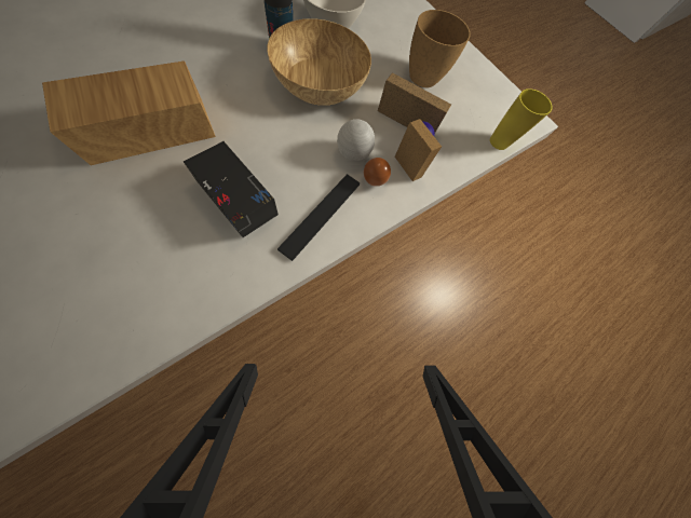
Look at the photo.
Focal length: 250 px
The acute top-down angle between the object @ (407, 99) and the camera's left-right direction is 30 degrees.
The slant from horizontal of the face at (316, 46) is 51 degrees.
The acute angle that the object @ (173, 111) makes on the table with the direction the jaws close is 25 degrees.
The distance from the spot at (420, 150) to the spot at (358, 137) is 8.9 centimeters.
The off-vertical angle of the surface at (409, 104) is 0 degrees.
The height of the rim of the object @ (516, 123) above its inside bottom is 7.9 centimeters.
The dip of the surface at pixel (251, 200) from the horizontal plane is 0 degrees.
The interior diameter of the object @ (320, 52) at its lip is 16.1 centimeters.
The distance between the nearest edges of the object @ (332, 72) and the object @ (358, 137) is 5.0 centimeters.
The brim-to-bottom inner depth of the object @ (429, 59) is 8.0 centimeters.
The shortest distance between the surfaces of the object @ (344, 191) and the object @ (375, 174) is 0.9 centimeters.
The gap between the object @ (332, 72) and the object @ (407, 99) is 3.1 centimeters.
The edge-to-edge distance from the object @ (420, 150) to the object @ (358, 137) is 4.0 centimeters.
